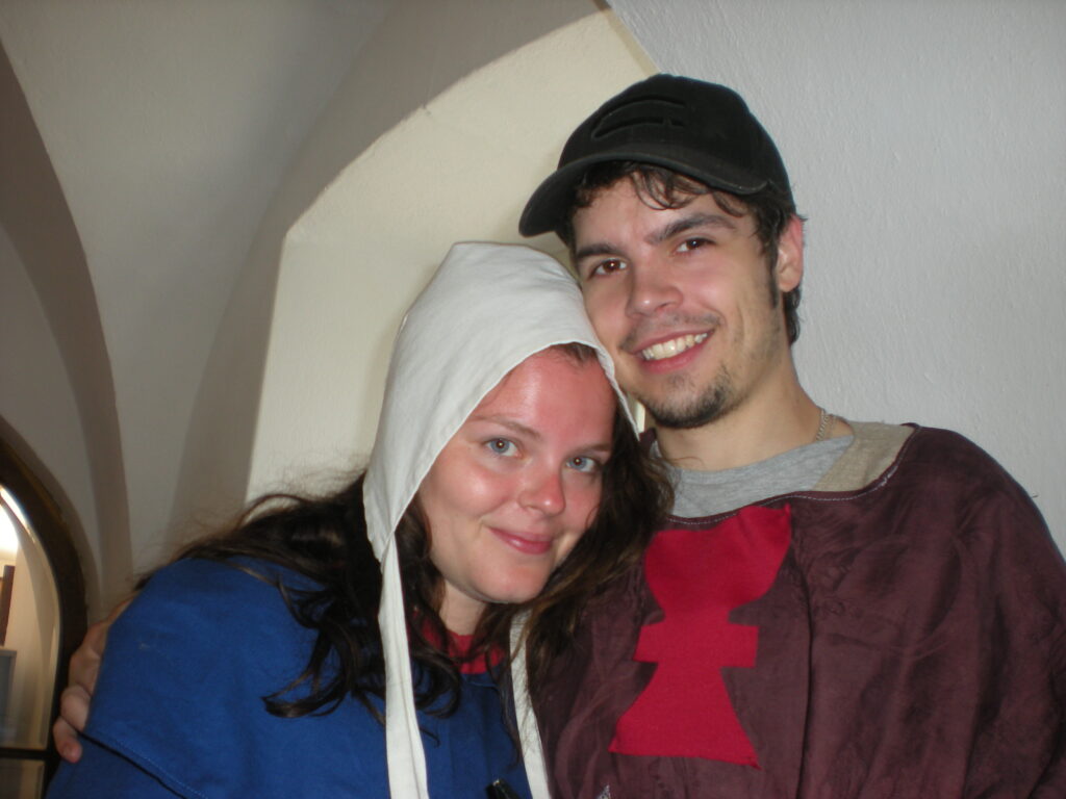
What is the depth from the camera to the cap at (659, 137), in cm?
87.5
